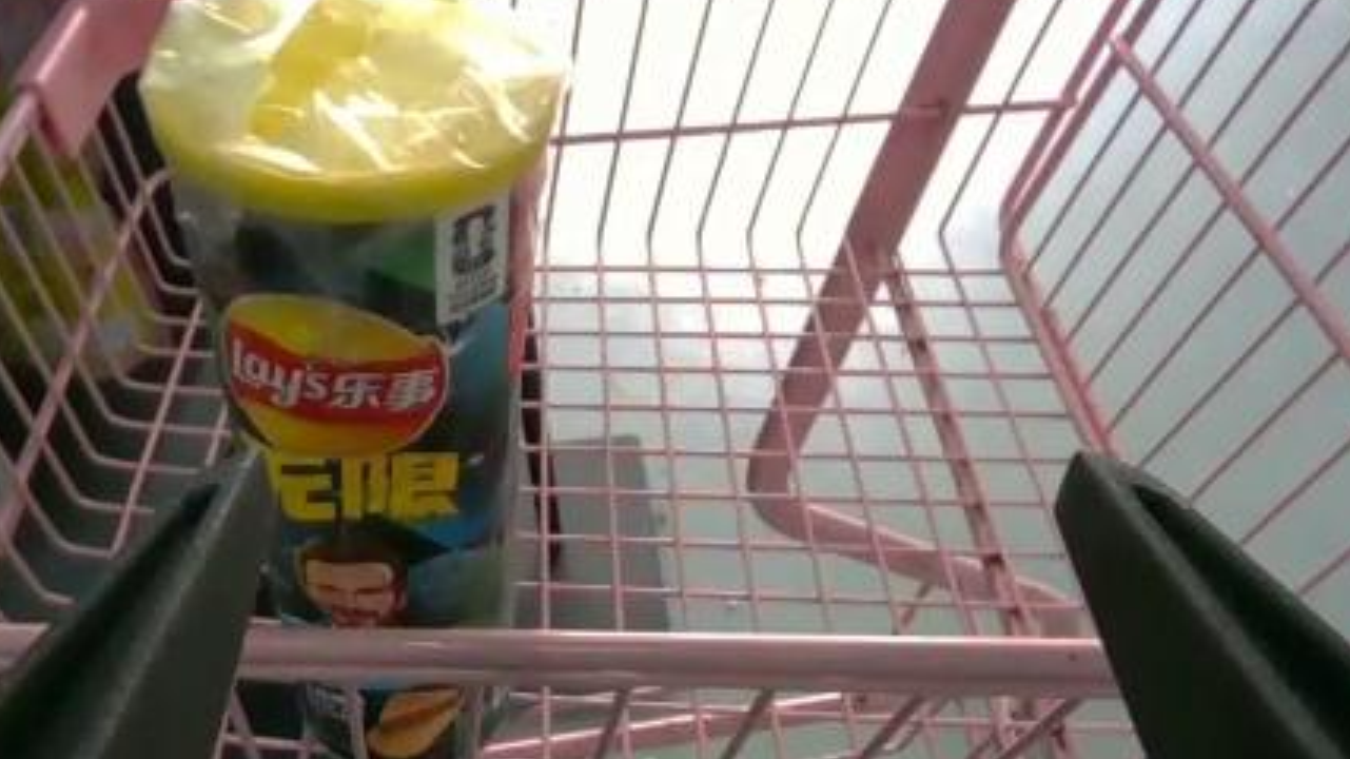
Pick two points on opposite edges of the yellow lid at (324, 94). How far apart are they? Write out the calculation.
Actual size ≈ 6.4 cm
Endpoints: (143, 94), (561, 94)
Size in pixels = 561 - 143 = 418 px
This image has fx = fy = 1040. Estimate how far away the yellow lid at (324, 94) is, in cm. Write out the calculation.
Depth = focal length * actual size / size in pixels = 1040 * 6.4 / 418 = 15.9 cm
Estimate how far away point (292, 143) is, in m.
0.151
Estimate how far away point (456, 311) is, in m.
0.174
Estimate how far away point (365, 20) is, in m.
0.168
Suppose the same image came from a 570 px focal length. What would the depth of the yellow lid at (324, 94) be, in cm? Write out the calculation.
Depth = focal length * actual size / size in pixels = 570 * 6.4 / 418 = 8.7 cm
